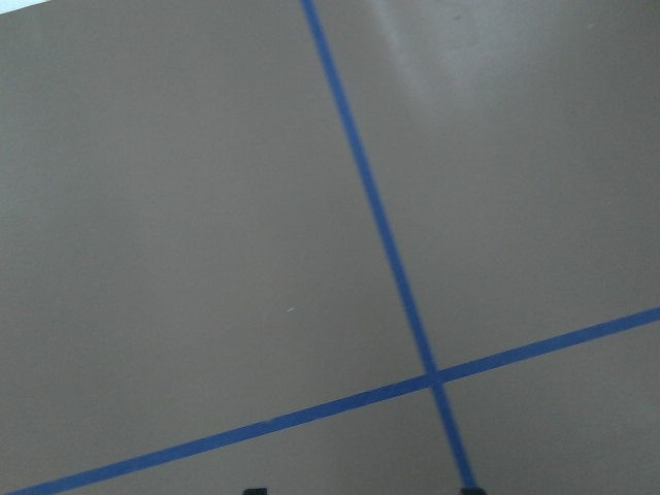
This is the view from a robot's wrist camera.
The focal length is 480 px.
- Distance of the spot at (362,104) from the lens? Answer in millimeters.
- 402 millimeters.
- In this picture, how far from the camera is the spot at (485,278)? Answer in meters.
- 0.383 meters.
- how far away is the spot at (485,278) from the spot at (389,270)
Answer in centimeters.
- 7.7 centimeters.
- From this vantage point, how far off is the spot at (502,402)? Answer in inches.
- 14.6 inches.
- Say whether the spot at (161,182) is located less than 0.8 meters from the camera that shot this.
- Yes.
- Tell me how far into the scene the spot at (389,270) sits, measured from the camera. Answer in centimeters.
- 38.5 centimeters.
